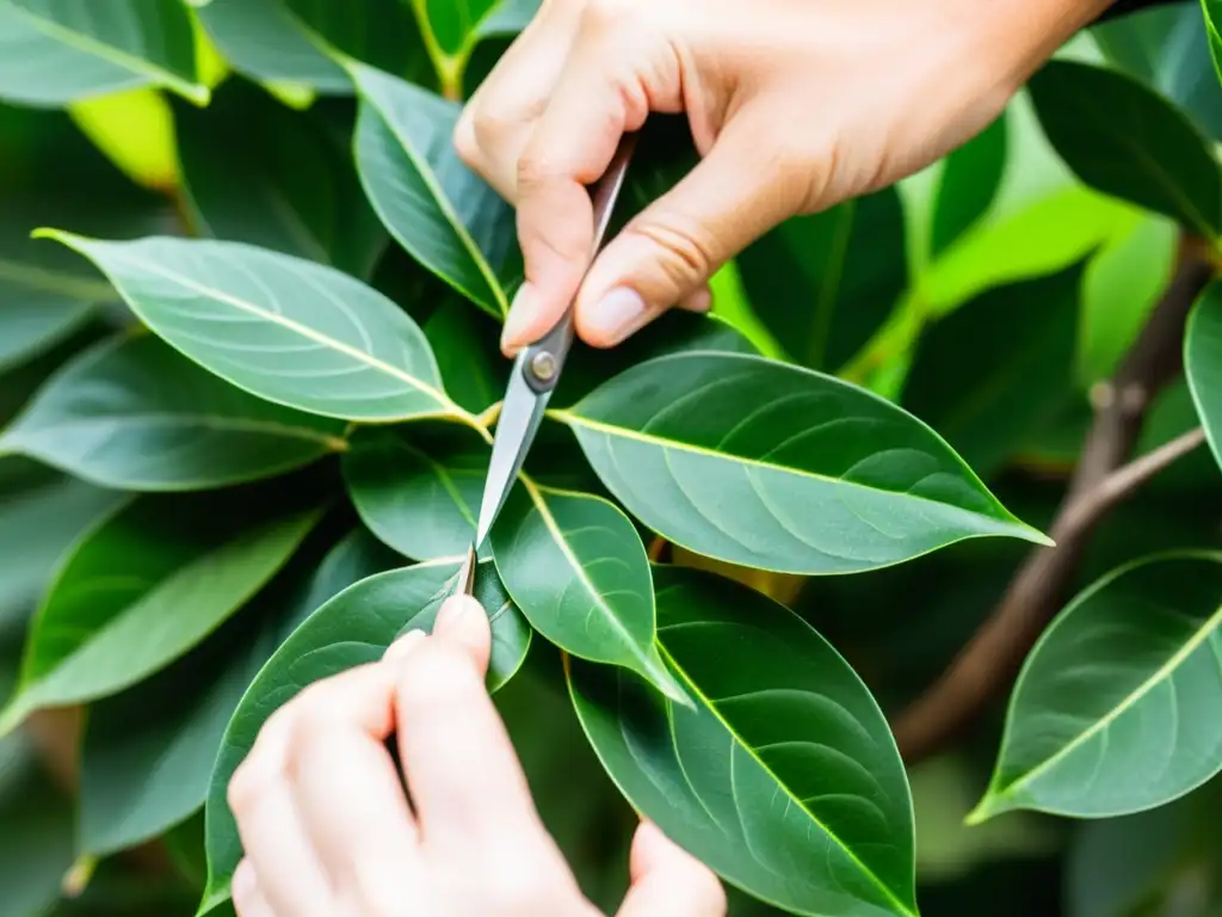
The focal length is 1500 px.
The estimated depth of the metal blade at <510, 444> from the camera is 366 mm.
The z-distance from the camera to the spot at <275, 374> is 362 mm.
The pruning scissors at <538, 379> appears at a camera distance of 372 mm.
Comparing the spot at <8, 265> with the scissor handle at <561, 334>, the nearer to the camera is the scissor handle at <561, 334>.
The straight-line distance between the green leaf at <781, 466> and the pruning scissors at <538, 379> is 65 mm.
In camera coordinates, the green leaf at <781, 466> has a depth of 353 mm.
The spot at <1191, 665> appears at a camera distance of 381 mm.
